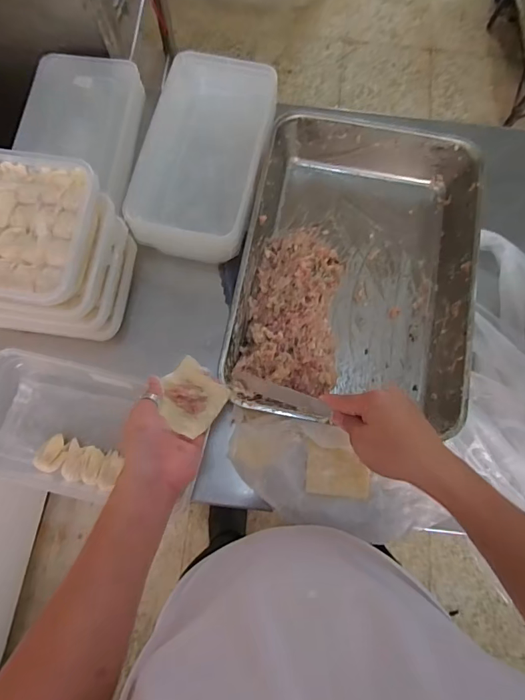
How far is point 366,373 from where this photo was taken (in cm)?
64.9

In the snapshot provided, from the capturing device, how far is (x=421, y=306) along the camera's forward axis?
0.673 m

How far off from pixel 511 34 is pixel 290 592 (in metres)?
2.615

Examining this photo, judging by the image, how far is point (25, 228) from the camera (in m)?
0.465

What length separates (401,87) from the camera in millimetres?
1996

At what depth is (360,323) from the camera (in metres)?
0.668

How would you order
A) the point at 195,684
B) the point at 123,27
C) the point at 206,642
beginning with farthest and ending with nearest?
the point at 123,27, the point at 206,642, the point at 195,684

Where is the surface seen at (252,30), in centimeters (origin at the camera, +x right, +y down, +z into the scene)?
(-5.4, -167.3, 214.9)

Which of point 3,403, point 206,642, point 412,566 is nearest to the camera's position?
point 206,642

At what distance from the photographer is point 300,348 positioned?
606 millimetres

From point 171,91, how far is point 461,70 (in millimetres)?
1934

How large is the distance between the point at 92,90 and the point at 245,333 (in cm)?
53.2

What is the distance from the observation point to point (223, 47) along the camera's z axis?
83.89 inches

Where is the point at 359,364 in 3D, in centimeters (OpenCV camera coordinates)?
(15.4, 2.3, 65.0)

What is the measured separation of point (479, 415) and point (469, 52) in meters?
2.173

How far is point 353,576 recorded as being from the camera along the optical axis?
1.200 ft

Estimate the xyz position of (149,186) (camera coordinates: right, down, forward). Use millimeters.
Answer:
(-180, -263, 658)

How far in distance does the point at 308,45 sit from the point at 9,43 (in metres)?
1.739

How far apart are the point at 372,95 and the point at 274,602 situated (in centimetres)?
226.6

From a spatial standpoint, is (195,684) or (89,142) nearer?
(195,684)

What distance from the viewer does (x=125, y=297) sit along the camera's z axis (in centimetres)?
64.4

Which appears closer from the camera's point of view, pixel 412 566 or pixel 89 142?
pixel 89 142

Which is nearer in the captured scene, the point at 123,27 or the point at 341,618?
the point at 341,618
